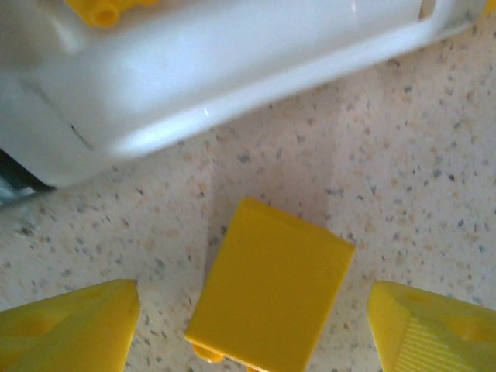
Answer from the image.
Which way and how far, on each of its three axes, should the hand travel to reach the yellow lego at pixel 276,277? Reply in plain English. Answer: About 0.6 cm to the right, 1.8 cm up and 1.1 cm back.
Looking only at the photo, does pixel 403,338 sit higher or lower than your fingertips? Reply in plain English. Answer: In the photo, pixel 403,338 appears lower than the fingertips.
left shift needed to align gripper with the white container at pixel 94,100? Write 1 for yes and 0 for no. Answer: 1
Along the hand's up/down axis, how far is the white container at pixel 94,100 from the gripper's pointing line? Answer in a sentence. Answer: Go 6.0 cm up.
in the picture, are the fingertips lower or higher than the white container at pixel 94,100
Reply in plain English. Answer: In the picture, the fingertips appear lower than the white container at pixel 94,100.
